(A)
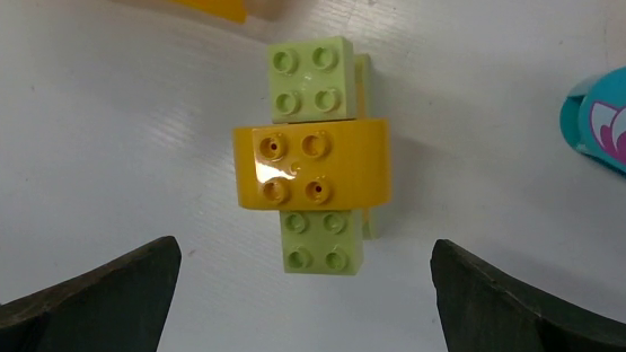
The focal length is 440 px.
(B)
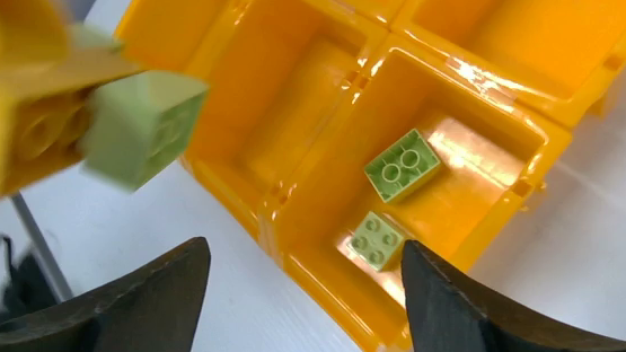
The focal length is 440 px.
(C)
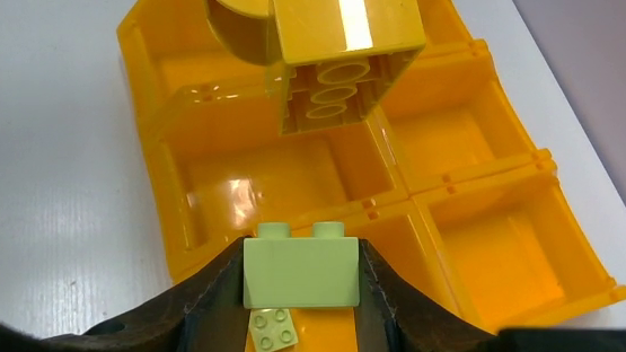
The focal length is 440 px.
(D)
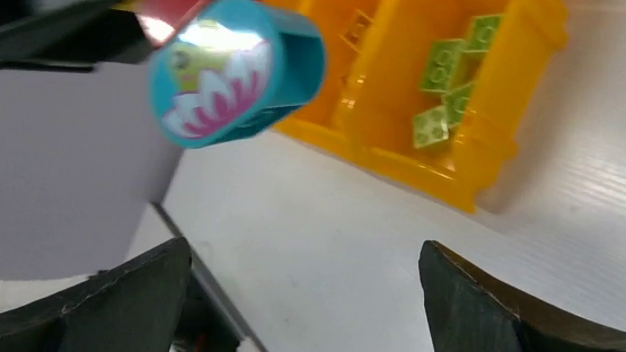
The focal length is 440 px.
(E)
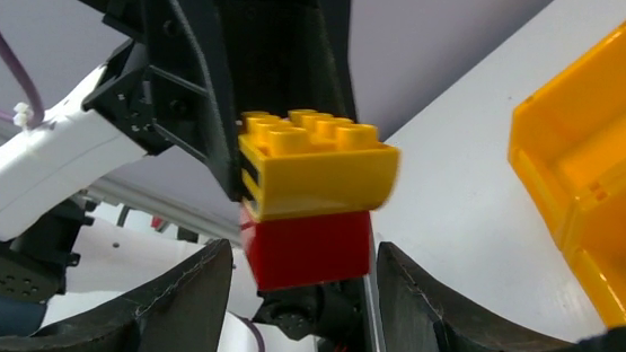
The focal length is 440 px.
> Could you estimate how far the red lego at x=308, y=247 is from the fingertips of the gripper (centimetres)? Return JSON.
{"value_cm": 3}
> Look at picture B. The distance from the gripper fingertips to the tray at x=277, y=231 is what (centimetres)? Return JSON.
{"value_cm": 15}
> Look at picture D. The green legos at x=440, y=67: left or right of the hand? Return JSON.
{"value": "right"}
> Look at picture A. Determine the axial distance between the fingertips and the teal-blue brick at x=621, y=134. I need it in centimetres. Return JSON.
{"value_cm": 4}
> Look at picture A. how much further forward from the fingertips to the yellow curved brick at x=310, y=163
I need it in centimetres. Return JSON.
{"value_cm": 3}
